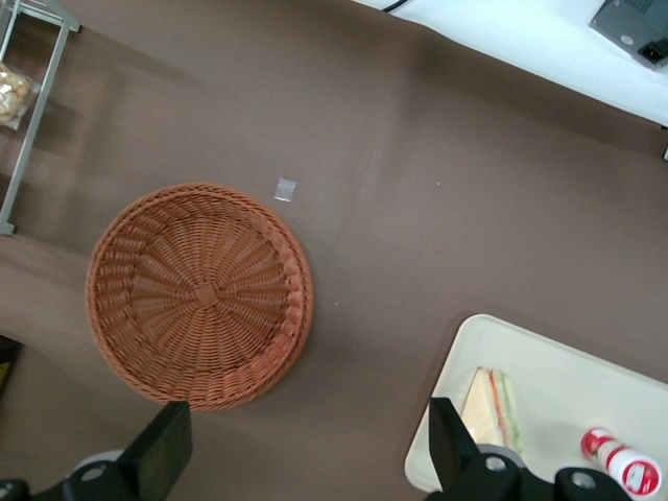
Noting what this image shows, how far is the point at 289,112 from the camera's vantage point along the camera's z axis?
0.574m

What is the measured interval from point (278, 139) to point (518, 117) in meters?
0.344

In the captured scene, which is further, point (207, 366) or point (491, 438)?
point (207, 366)

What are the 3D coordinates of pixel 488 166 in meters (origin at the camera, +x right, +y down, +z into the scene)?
(0.216, -0.129, 0.575)

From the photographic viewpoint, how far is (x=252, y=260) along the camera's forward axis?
1.841ft

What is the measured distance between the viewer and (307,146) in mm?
574

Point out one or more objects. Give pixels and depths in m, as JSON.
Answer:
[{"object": "cup", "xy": [618, 460], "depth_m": 0.512}, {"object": "tray", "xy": [501, 350], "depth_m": 0.575}, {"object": "basket", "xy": [199, 295], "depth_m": 0.560}, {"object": "sandwich", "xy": [493, 408], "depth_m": 0.535}]

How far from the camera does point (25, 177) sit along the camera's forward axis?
57.5 centimetres

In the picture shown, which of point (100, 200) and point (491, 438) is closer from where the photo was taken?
point (491, 438)

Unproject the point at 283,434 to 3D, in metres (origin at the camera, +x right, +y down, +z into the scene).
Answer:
(-0.077, 0.256, 0.581)

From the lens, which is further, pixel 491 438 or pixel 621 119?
pixel 621 119

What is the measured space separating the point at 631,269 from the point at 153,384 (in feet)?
2.243

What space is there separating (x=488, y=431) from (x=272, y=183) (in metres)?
0.442

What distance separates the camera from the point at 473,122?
0.574 meters

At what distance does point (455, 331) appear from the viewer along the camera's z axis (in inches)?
22.78

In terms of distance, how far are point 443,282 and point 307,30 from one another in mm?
406

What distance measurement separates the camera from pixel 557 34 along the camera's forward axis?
573mm

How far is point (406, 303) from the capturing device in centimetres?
57.8
